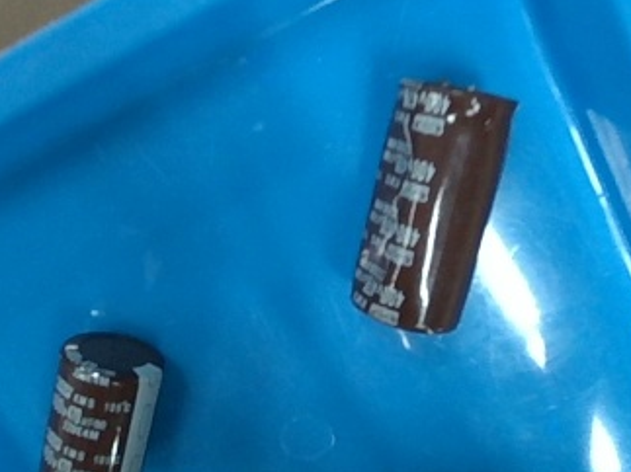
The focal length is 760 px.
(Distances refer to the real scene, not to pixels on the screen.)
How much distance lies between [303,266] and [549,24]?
0.091 metres

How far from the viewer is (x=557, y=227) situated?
0.218 metres

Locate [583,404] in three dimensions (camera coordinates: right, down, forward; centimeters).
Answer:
(7.9, 5.1, 23.1)

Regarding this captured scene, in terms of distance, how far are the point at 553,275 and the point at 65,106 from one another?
14.1 centimetres

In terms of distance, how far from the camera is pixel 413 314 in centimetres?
19.2

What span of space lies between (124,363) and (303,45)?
0.322 feet

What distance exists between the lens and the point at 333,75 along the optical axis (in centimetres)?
20.5

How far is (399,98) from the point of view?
0.631ft

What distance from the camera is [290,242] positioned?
216 millimetres

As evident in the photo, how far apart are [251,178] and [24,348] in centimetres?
8.6

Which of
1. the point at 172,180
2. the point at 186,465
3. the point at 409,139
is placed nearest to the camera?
the point at 409,139

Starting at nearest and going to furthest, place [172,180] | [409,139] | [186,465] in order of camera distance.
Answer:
1. [409,139]
2. [172,180]
3. [186,465]

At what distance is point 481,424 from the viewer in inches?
9.13

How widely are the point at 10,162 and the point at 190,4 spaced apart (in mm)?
72

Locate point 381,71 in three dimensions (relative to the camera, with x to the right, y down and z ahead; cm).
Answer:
(1.7, -4.4, 20.5)

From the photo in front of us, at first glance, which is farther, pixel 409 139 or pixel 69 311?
pixel 69 311

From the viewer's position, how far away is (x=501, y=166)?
18.8cm

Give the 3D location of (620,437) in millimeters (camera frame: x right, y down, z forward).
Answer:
(92, 61, 234)

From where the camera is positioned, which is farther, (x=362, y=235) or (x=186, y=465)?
(x=186, y=465)

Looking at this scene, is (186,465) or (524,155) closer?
(524,155)

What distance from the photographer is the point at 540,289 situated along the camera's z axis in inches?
8.74

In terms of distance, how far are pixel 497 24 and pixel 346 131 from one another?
4.8 centimetres

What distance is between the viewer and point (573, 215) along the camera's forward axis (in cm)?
21.7
